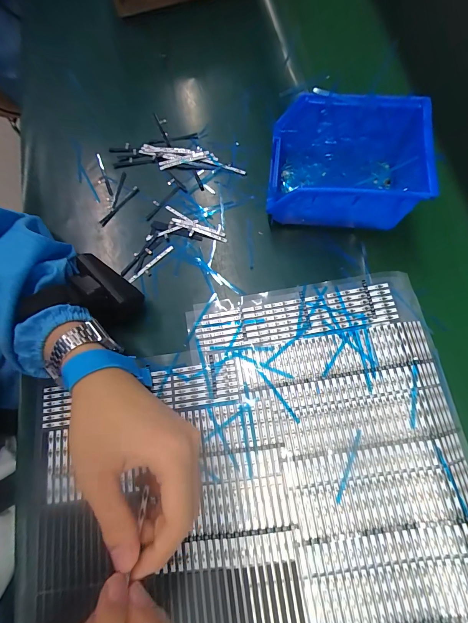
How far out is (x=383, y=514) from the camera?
253 mm

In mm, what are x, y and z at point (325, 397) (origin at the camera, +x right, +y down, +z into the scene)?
(83, 79, 281)

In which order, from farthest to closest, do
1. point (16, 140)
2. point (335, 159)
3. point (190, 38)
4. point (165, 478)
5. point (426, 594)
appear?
point (16, 140)
point (190, 38)
point (335, 159)
point (426, 594)
point (165, 478)

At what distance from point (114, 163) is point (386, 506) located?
0.452m

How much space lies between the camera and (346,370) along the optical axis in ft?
0.939

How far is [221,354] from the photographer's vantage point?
0.296m

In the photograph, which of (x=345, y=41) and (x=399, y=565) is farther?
(x=345, y=41)

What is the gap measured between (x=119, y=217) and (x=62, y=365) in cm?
18.7

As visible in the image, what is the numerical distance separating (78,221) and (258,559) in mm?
380

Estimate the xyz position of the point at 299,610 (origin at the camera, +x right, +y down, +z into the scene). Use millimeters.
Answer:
(51, 233, 239)

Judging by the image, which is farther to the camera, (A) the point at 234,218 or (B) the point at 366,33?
(B) the point at 366,33

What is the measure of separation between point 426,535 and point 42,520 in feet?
1.058

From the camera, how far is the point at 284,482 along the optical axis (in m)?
0.263

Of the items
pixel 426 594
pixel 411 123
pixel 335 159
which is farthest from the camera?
pixel 335 159

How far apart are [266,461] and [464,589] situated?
0.171 meters

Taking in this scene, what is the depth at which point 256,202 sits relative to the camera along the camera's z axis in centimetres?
34.6

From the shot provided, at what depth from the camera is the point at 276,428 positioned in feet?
0.903

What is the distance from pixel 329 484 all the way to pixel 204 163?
36.0cm

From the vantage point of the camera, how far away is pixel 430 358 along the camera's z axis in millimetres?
291

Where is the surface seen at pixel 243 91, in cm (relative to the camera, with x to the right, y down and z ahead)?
(1.2, -30.1, 41.9)

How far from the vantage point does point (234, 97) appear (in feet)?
1.356

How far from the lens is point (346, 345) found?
0.292 meters
